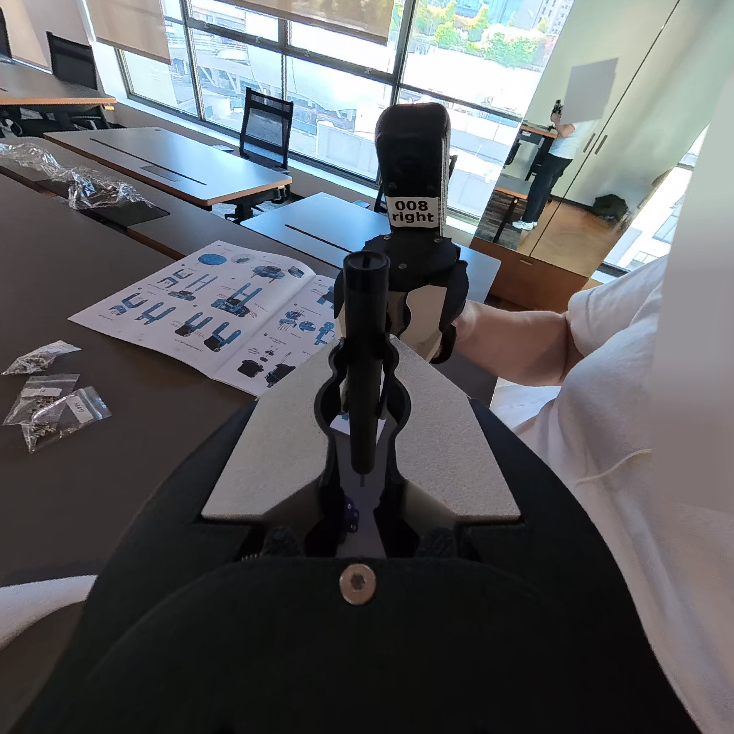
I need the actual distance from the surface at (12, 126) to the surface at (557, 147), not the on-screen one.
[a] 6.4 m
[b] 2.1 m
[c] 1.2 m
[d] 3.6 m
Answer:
d
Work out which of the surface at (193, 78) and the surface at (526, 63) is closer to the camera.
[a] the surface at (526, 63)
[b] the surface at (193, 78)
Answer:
a
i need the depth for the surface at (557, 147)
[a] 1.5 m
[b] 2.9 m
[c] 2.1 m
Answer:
c
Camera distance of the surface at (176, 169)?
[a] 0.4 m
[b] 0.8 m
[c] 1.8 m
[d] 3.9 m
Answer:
c
